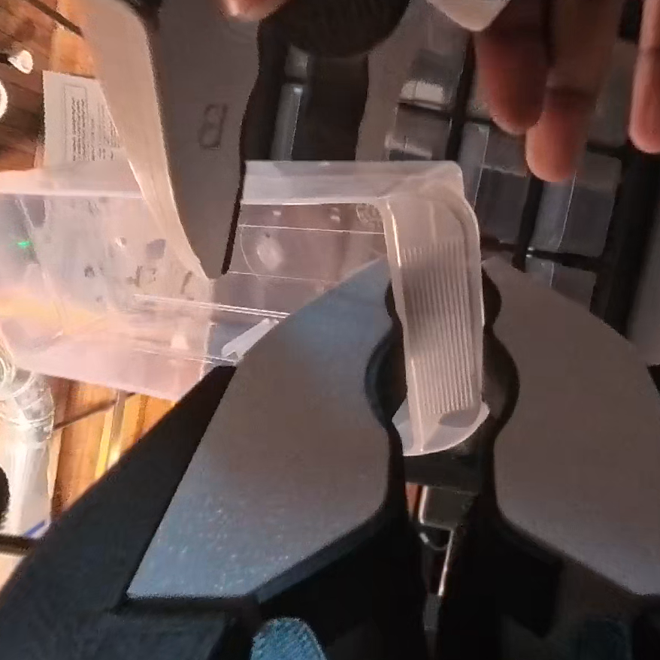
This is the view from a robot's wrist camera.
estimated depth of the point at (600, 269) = 12 inches.
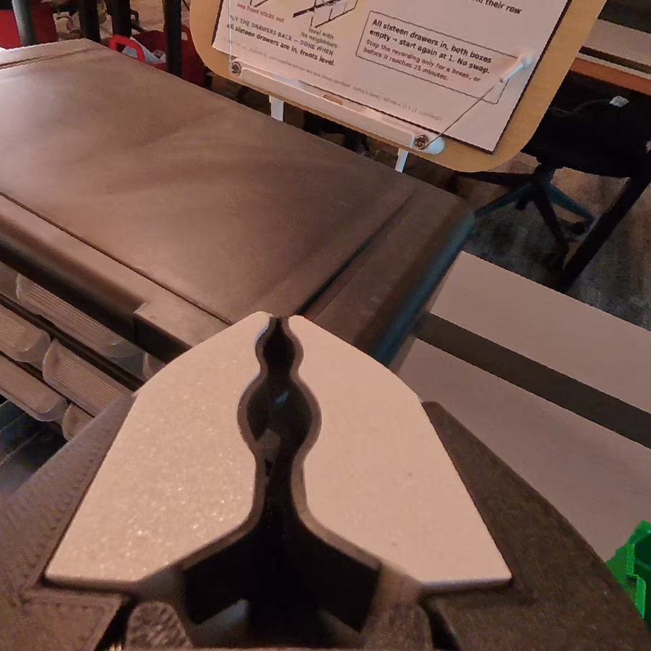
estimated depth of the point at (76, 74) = 10 inches.
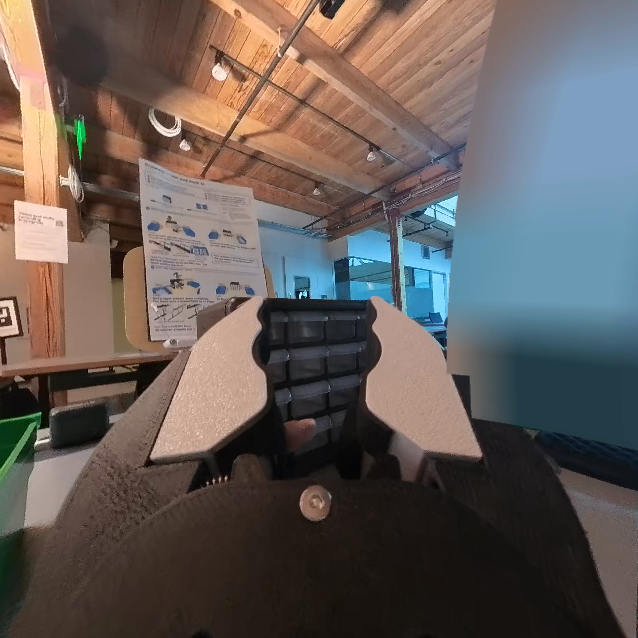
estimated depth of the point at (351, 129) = 141 inches.
